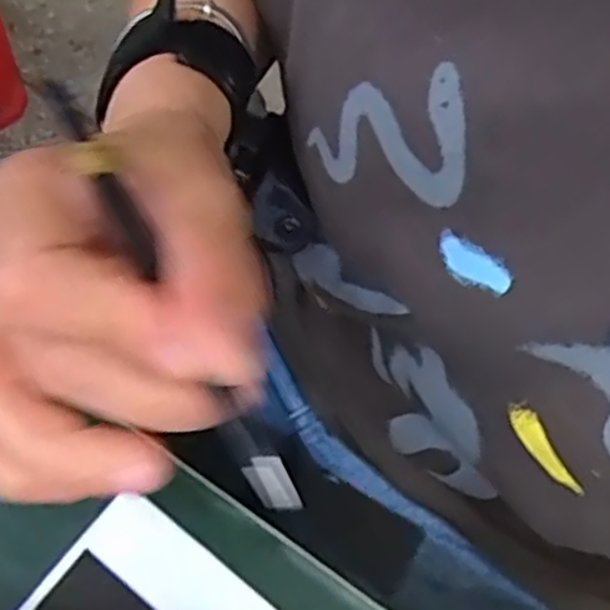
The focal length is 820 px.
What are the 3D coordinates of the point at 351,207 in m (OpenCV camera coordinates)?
(0.016, -0.034, 0.290)

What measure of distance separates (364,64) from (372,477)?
23.9 centimetres

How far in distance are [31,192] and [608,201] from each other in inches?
5.84

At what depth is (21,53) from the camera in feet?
4.033

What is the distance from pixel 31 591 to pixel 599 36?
22.0cm

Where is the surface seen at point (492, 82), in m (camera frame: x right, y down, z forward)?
(0.051, -0.062, 0.235)

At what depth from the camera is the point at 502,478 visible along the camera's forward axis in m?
0.322

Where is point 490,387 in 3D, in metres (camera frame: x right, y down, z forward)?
(0.063, 0.028, 0.296)

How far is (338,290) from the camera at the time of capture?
0.318m

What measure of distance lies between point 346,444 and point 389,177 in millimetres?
195

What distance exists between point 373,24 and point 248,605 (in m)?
0.186

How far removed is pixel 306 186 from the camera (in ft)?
1.003

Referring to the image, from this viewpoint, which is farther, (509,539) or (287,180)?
(509,539)

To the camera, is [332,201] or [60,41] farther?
[60,41]

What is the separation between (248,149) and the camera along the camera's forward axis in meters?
0.311

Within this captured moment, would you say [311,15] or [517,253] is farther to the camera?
[311,15]

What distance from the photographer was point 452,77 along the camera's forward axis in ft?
0.798

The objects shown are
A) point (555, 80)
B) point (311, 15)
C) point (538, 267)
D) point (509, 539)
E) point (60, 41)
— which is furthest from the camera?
point (60, 41)

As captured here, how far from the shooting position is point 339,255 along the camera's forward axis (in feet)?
0.998

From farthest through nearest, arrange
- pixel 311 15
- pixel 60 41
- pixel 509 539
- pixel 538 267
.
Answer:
pixel 60 41 → pixel 509 539 → pixel 311 15 → pixel 538 267

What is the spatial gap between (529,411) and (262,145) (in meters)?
0.136

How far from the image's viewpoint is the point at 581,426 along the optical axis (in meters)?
0.275

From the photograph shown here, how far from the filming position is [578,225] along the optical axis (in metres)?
0.236
